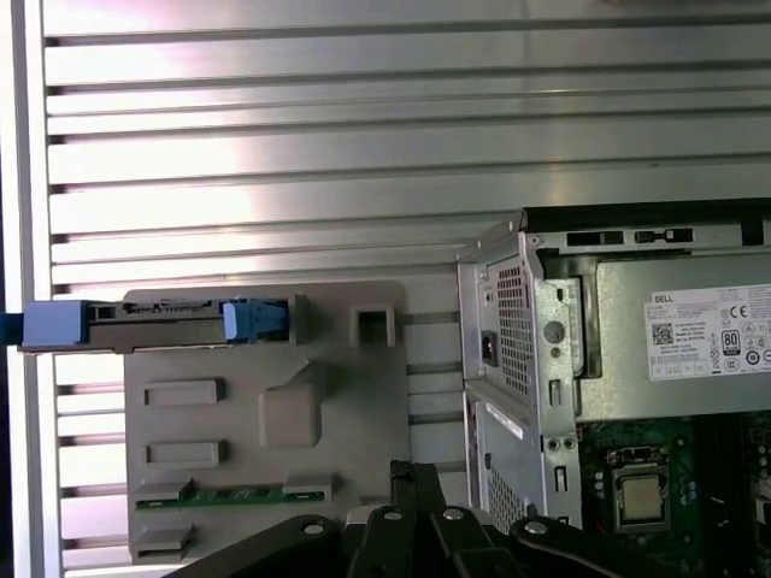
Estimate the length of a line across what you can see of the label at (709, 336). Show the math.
Physical span ≈ 4.1 cm
Edges: (706, 289), (713, 375)
Apparent span = √((713 - 706)² + (375 - 289)²) = 86 px
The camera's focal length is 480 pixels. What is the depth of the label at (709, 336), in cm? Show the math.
Depth = focal length · physical span / apparent span = 480 · 4.1 / 86 = 22.9 cm
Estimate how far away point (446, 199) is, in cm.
38.6
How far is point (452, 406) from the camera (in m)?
0.380
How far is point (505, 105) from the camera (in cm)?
39.0
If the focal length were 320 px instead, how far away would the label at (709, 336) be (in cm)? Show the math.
Depth = focal length · physical span / apparent span = 320 · 4.1 / 86 = 15.3 cm
